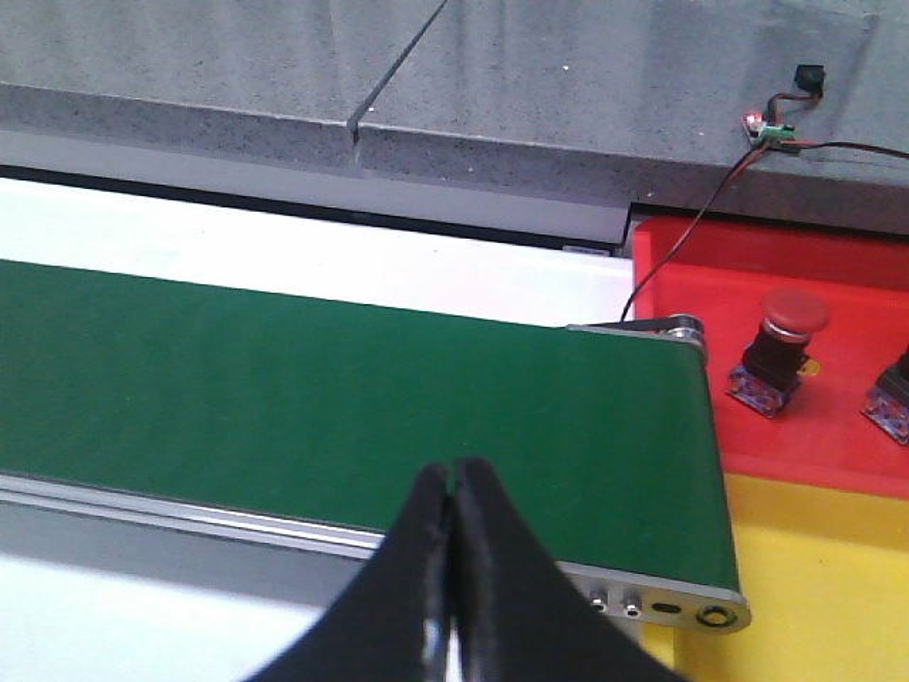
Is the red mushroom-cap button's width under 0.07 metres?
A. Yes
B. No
A.
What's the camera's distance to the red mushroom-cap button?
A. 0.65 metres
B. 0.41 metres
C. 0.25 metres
B.
